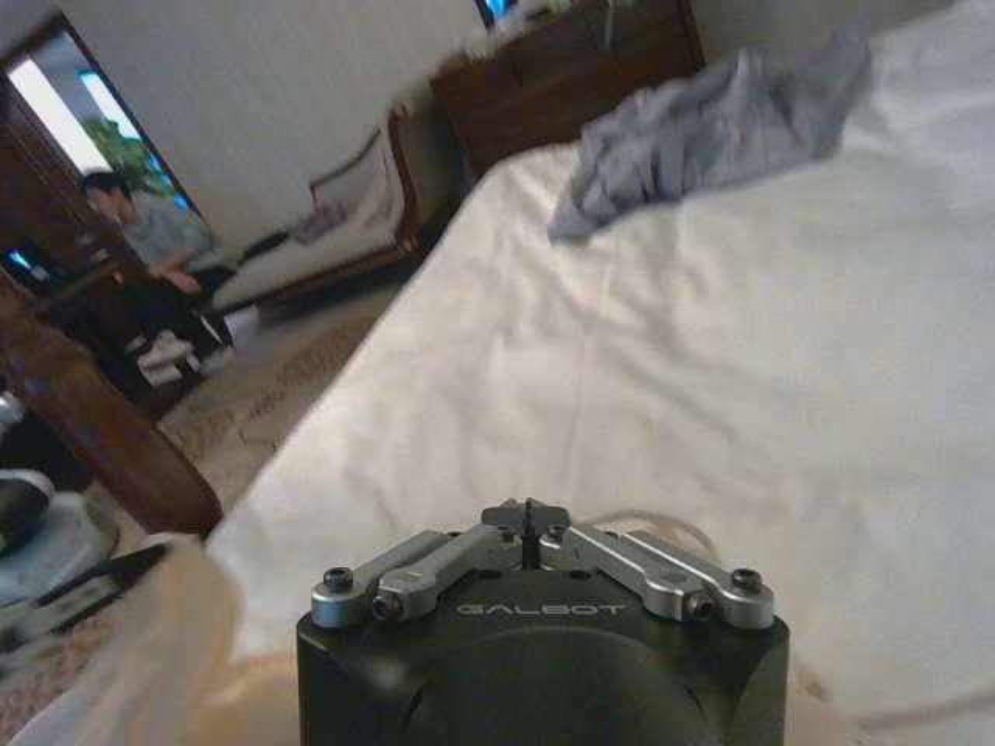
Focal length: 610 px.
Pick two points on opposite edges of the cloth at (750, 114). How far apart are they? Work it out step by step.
Real size ≈ 52.5 cm
Opposite edges: (573, 175), (865, 75)
Size in the image = √((865 − 573)² + (175 − 75)²) = 309 px
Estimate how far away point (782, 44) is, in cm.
284.8
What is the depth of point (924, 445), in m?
0.372
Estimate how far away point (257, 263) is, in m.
3.706
